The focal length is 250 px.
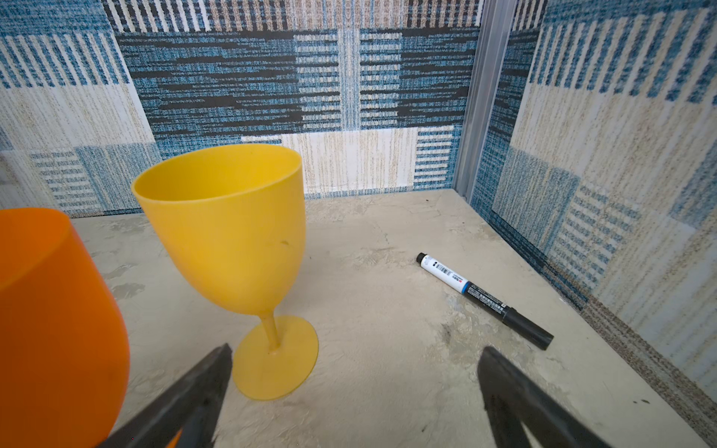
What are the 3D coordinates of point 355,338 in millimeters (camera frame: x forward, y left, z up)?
(239, -1, -104)

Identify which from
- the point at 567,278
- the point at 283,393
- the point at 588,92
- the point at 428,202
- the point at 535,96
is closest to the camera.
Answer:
the point at 283,393

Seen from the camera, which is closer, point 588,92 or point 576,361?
point 576,361

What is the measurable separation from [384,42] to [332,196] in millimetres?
267

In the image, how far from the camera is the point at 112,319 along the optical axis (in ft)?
0.353

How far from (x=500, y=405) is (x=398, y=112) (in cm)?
45.0

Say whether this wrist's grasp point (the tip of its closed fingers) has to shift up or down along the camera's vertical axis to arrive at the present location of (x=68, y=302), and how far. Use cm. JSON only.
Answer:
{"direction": "up", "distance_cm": 2.4}

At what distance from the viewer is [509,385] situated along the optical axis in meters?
0.077

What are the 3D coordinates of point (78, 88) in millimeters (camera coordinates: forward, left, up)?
(384, 421, 190)

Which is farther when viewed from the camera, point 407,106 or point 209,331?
point 407,106

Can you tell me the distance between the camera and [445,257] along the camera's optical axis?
330mm

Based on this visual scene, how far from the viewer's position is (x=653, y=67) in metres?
0.223

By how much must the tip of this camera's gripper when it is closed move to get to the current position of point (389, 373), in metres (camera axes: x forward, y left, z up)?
(0.118, -0.030, -0.070)

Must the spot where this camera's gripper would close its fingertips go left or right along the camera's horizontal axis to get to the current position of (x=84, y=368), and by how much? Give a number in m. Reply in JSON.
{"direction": "left", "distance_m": 0.097}

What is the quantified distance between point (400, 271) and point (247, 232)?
22.3 cm

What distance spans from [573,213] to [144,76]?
2.072 ft

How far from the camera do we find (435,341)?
0.774 feet

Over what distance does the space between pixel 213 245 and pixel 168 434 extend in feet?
0.234

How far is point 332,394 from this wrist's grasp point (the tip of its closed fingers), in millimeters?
133

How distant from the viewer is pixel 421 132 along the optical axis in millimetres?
481

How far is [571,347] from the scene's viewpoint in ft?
0.748

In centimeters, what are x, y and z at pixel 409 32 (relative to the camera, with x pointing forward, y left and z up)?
(40.3, -8.7, 28.3)

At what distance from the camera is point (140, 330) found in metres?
0.249

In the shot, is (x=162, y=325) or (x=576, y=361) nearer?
(x=576, y=361)

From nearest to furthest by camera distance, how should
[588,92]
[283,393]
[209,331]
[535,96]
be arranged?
[283,393]
[209,331]
[588,92]
[535,96]

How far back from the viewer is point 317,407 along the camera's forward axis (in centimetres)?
19.2

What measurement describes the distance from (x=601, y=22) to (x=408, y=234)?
0.297m
